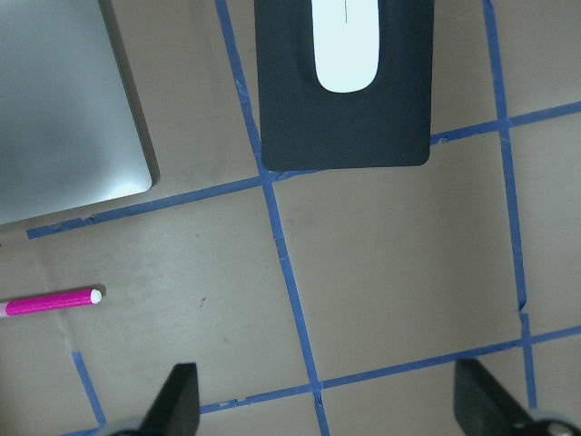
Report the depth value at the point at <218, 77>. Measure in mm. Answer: ~399 millimetres
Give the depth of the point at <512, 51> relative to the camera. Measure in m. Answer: ~0.398 metres
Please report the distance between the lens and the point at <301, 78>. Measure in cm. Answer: ~40.0 centimetres
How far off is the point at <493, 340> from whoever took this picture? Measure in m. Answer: ~0.463 metres
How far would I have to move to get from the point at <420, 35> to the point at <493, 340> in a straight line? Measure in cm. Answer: ~32.8 centimetres
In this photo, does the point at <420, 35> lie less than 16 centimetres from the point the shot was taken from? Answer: no
